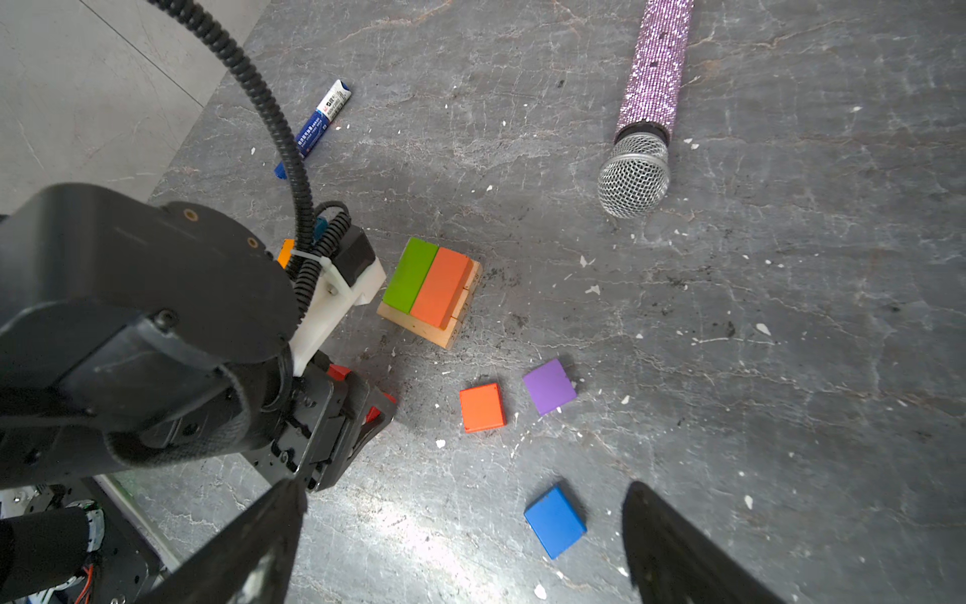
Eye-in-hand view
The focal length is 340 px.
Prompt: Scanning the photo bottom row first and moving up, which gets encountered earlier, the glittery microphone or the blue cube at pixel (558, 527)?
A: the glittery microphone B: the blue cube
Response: B

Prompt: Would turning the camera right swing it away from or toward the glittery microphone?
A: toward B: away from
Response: A

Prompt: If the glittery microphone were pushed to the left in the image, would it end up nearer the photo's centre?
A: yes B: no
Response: A

